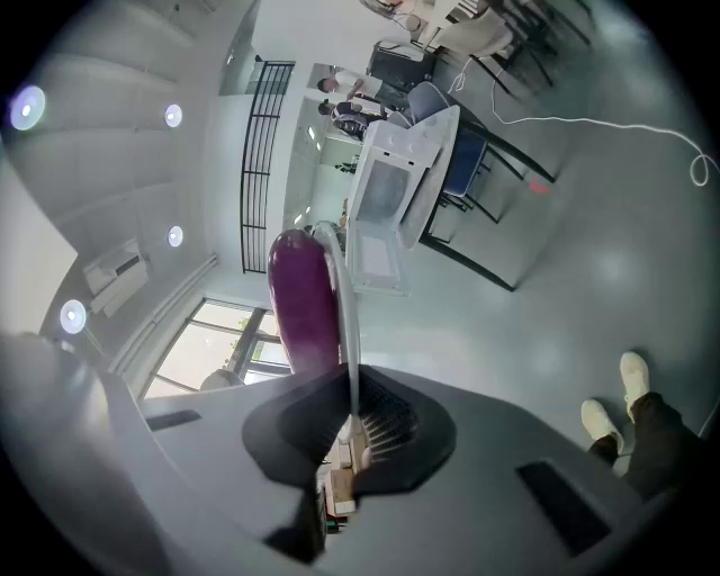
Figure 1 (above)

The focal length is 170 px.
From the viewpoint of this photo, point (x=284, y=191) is three hundred eighty-five centimetres away.
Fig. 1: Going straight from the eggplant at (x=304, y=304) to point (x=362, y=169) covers sixty-six centimetres.
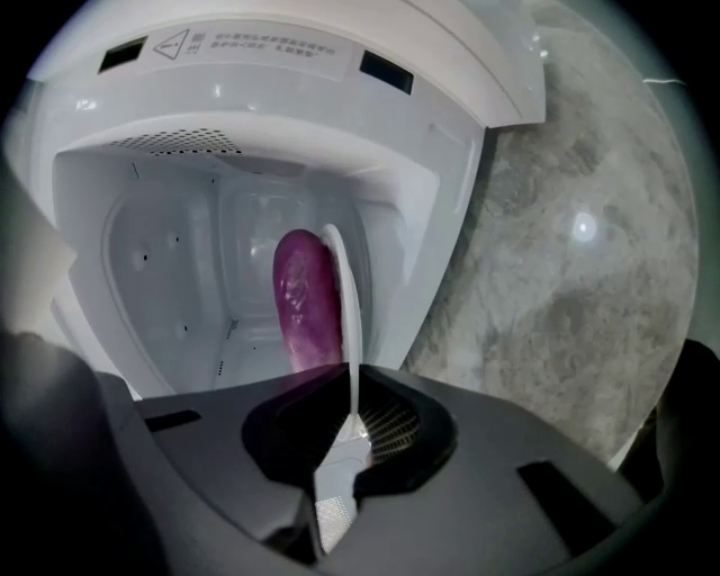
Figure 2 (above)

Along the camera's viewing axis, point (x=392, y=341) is twelve centimetres out.
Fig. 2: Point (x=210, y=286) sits twenty-five centimetres from the camera.
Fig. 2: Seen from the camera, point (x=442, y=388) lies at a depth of seven centimetres.
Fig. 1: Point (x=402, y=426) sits seven centimetres from the camera.
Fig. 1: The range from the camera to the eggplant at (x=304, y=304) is eleven centimetres.
